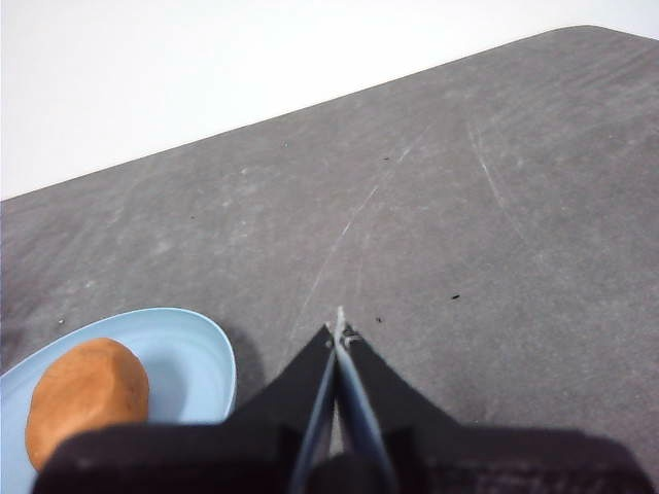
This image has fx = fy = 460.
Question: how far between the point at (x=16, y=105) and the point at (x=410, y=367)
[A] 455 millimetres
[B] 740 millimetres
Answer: B

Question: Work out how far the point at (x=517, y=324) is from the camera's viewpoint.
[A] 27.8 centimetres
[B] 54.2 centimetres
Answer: A

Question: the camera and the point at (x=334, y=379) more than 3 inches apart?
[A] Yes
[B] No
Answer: A

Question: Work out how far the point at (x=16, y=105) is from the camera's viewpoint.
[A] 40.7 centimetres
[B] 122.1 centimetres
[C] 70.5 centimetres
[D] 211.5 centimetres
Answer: C

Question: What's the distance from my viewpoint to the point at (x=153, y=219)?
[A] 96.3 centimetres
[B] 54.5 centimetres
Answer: B

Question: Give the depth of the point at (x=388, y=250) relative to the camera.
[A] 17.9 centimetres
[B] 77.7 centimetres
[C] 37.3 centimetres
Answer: C

